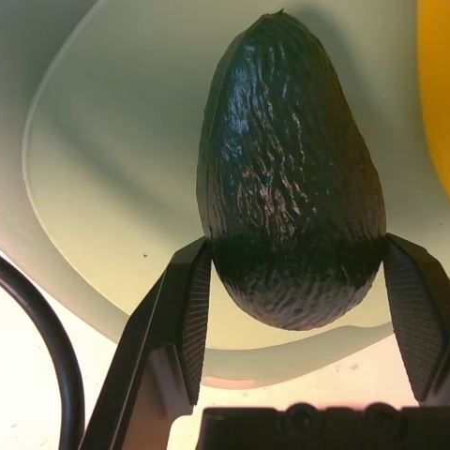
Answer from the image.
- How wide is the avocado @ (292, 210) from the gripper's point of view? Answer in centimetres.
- Roughly 5.0 centimetres
